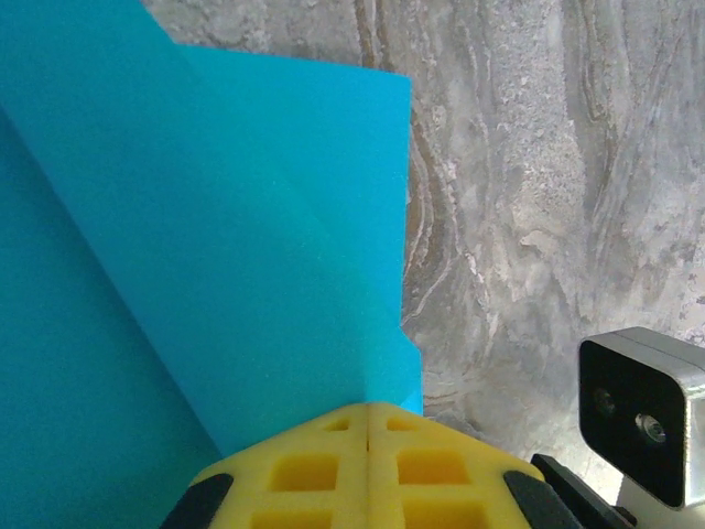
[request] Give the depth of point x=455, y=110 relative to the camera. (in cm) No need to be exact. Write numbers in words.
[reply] twelve centimetres
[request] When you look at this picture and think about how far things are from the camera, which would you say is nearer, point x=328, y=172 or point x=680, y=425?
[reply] point x=328, y=172
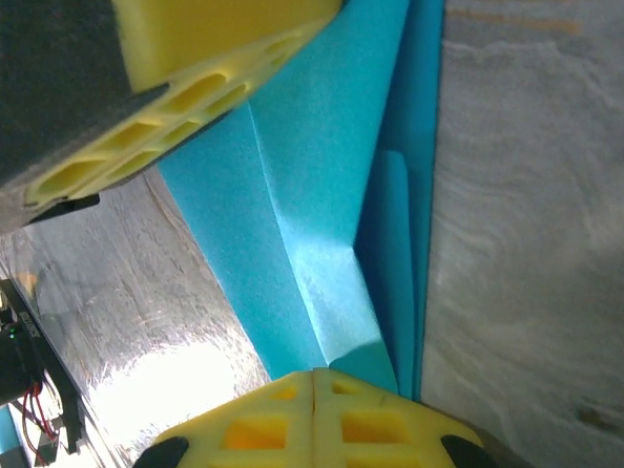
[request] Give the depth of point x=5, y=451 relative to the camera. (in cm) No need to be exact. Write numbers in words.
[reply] sixty-four centimetres
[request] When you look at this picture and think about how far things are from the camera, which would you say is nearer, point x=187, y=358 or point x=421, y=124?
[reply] point x=421, y=124
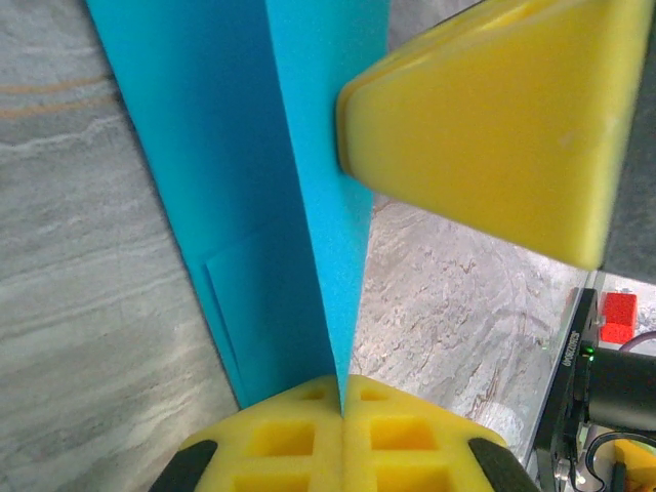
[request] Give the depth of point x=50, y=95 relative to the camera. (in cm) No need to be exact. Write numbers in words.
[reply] five centimetres
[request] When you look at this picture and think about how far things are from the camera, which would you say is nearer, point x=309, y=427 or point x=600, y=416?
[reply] point x=309, y=427
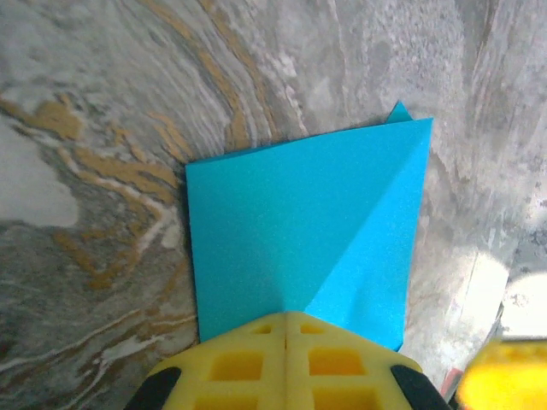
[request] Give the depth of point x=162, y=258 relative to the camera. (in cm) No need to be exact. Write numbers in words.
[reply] six centimetres
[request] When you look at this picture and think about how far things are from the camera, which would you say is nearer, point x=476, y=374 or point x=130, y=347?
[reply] point x=130, y=347
